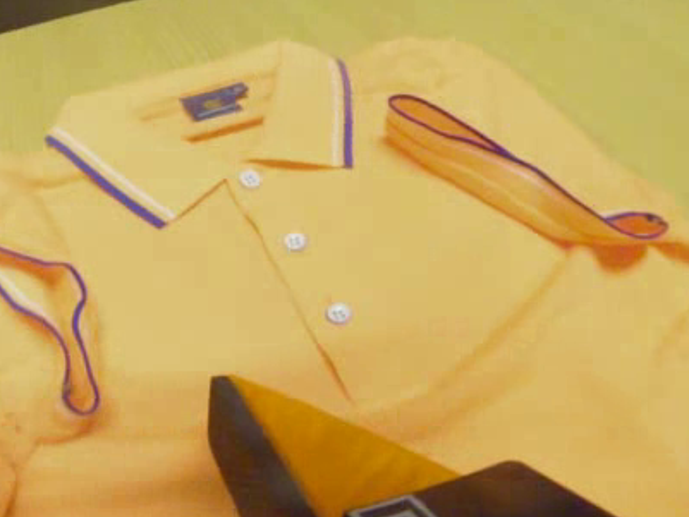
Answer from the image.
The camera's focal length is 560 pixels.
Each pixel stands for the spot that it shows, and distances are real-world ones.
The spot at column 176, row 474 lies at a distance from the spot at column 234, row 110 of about twenty-one centimetres.
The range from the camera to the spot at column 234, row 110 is twenty-nine centimetres.
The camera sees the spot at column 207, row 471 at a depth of seventeen centimetres.
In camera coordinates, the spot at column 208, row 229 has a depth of twenty-three centimetres.
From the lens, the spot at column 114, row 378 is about eighteen centimetres away.
